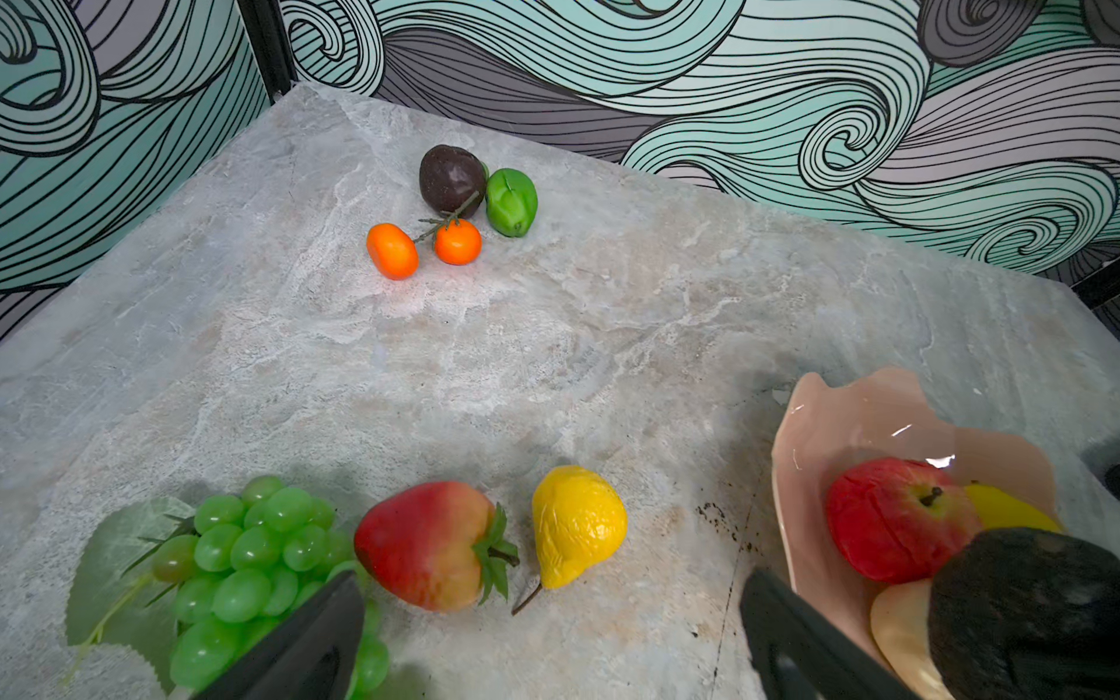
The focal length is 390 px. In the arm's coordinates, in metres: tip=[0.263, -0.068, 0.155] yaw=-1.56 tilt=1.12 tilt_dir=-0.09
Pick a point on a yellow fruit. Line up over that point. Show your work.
Yellow fruit: pixel (577, 504)
Where the gripper would land: (492, 638)
Offset right in the image ≈ 0.036 m
Offset up in the image ≈ 0.053 m
Image right, in the arm's axes = (cos(yaw), sin(yaw)) = (cos(-1.56), sin(-1.56)) = (0.011, -1.000)
Image up, in the arm's axes = (-sin(yaw), cos(yaw)) = (1.000, 0.011)
Move = offset right * image right + offset up * image up = 0.036 * (0.011, -1.000) + 0.053 * (1.000, 0.011) = (0.053, -0.035) m
Goal = tip + move = (0.263, -0.068) + (0.053, -0.035) = (0.316, -0.103) m
Length of the move = sqrt(0.053^2 + (-0.035)^2) = 0.064 m
Lined up already (within 0.02 m)? 0.064 >= 0.02, so no
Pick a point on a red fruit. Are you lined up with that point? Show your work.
Red fruit: pixel (904, 518)
Where the gripper would land: (492, 638)
Offset right in the image ≈ 0.226 m
Offset up in the image ≈ 0.050 m
Image right, in the arm's axes = (cos(yaw), sin(yaw)) = (cos(-1.56), sin(-1.56)) = (0.011, -1.000)
Image up, in the arm's axes = (-sin(yaw), cos(yaw)) = (1.000, 0.011)
Move = offset right * image right + offset up * image up = 0.226 * (0.011, -1.000) + 0.050 * (1.000, 0.011) = (0.052, -0.225) m
Goal = tip + move = (0.263, -0.068) + (0.052, -0.225) = (0.315, -0.293) m
Length of the move = sqrt(0.052^2 + (-0.225)^2) = 0.231 m
Lined up (within 0.02 m)? 0.231 >= 0.02, so no
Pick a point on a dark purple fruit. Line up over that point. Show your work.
Dark purple fruit: pixel (452, 173)
Where the gripper would land: (492, 638)
Offset right in the image ≈ -0.066 m
Offset up in the image ≈ 0.320 m
Image right, in the arm's axes = (cos(yaw), sin(yaw)) = (cos(-1.56), sin(-1.56)) = (0.011, -1.000)
Image up, in the arm's axes = (-sin(yaw), cos(yaw)) = (1.000, 0.011)
Move = offset right * image right + offset up * image up = -0.066 * (0.011, -1.000) + 0.320 * (1.000, 0.011) = (0.319, 0.070) m
Goal = tip + move = (0.263, -0.068) + (0.319, 0.070) = (0.582, 0.002) m
Length of the move = sqrt(0.319^2 + 0.070^2) = 0.327 m
Lined up already (within 0.02 m)? 0.327 >= 0.02, so no
